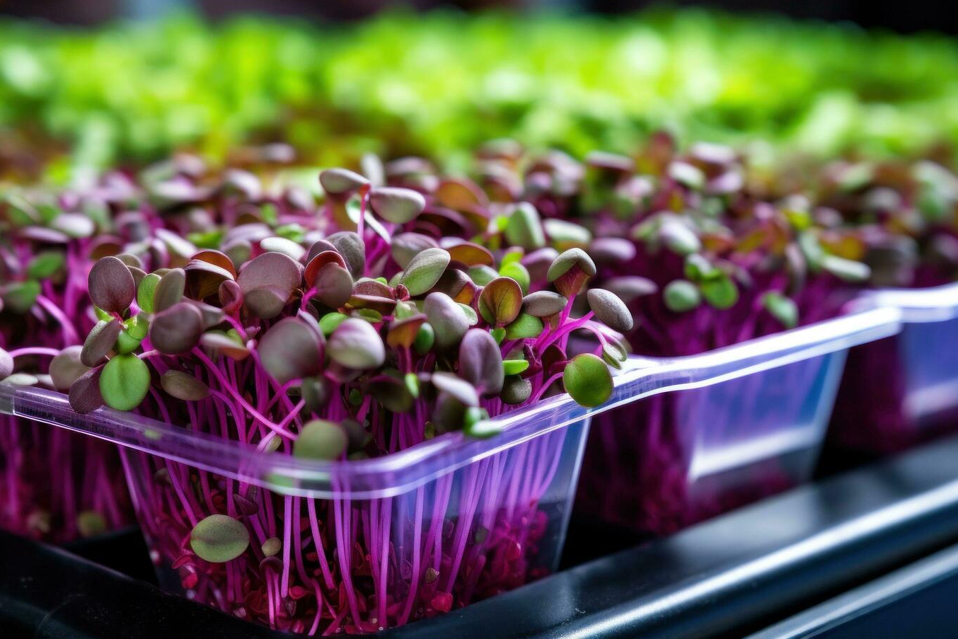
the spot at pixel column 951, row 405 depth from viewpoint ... 0.506 meters
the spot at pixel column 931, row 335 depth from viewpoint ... 0.488 meters
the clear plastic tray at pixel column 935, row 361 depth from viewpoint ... 0.491 meters
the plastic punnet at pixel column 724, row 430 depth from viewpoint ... 0.428 meters
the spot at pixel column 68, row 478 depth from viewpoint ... 0.412 meters
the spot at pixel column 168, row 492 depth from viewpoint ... 0.365 meters
